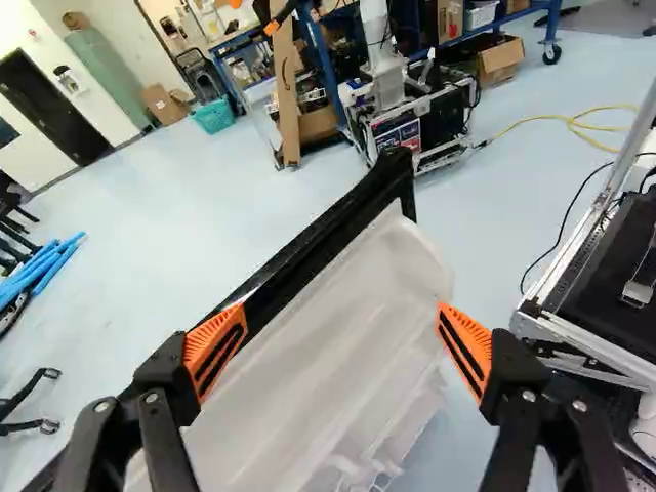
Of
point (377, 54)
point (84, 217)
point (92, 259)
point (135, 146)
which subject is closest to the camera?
point (377, 54)

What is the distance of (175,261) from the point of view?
1.734 meters

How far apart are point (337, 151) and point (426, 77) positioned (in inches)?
37.54

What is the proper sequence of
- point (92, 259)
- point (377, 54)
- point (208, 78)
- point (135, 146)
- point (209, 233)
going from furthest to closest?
point (135, 146) → point (208, 78) → point (92, 259) → point (209, 233) → point (377, 54)

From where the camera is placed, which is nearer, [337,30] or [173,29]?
[337,30]

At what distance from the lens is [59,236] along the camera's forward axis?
9.447 ft

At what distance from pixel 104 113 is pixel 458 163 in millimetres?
6616

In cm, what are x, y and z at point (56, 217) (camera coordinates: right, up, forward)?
(-408.8, 54.5, 343.7)

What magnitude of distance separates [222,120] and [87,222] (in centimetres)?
214.9

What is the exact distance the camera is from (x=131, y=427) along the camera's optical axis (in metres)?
0.103

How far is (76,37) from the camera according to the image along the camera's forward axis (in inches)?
153.73

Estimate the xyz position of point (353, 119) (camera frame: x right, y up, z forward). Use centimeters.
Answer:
(8.5, 78.4, 140.9)

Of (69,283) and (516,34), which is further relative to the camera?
(516,34)

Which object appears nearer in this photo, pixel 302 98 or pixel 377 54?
pixel 377 54

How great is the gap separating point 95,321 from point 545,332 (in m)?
2.284

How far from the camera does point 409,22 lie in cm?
169.3

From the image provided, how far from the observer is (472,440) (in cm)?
66.6

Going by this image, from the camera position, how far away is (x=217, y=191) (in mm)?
2281

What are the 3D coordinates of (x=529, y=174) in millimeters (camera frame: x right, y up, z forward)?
(981, 414, 1248)

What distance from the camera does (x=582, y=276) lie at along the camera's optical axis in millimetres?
387

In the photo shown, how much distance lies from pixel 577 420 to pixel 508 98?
92.44 inches

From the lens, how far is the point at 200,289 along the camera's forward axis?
4.785ft

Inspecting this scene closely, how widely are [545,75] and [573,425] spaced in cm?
268.1
